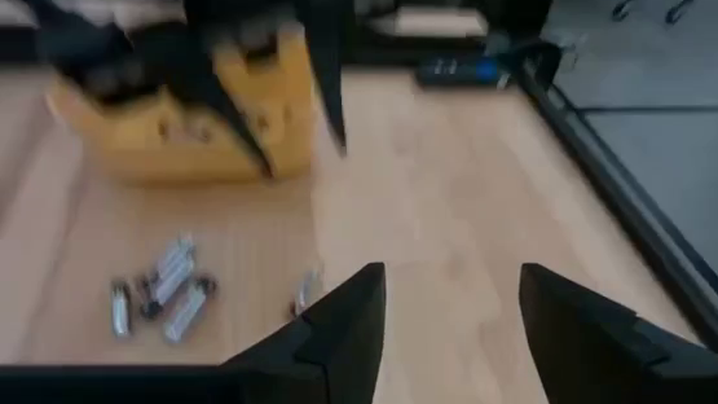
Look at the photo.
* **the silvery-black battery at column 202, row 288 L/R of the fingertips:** Left
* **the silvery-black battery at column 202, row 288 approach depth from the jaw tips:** 0.166 m
